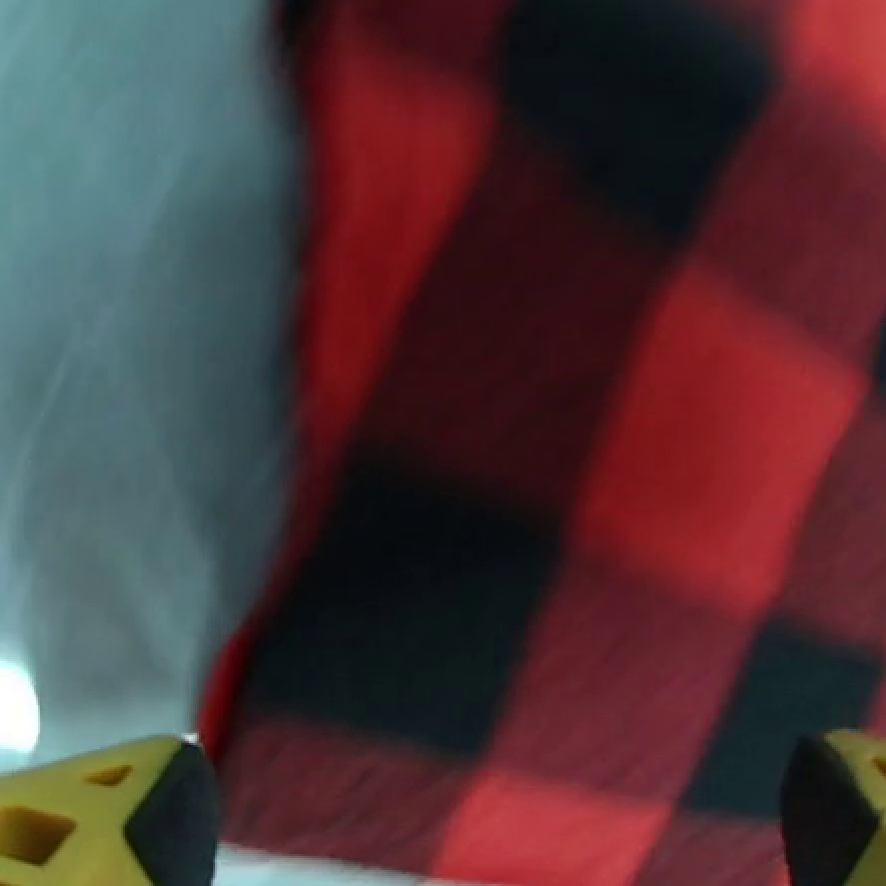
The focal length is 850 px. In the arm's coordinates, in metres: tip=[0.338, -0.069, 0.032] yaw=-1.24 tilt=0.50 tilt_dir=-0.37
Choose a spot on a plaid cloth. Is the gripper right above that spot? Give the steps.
Plaid cloth: at (818, 125)
Where the gripper would land: (465, 694)
Error right in the picture ≈ 0.056 m
Error up in the picture ≈ 0.082 m
Picture right, in the arm's axes = (cos(yaw), sin(yaw)) = (cos(-1.24), sin(-1.24)) = (0.325, -0.946)
Picture up, in the arm's axes = (-sin(yaw), cos(yaw)) = (0.946, 0.325)
Move = error right × picture right + error up × picture up = 0.056 × (0.325, -0.946) + 0.082 × (0.946, 0.325) = (0.096, -0.026) m
Goal = tip + move = (0.338, -0.069) + (0.096, -0.026) = (0.434, -0.095) m
Distance to move = √(0.096² + (-0.026)²) = 0.099 m
Lined up (within 0.02 m)? 0.099 ≥ 0.02, so no
